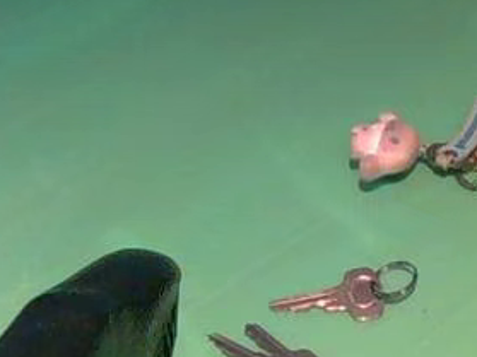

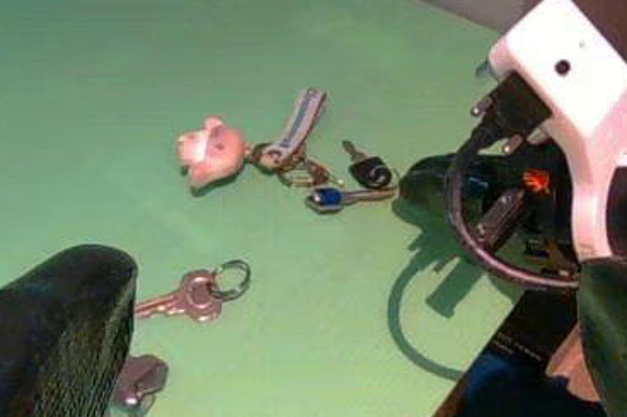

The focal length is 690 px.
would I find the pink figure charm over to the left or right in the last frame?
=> left
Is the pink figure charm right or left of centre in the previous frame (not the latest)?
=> right
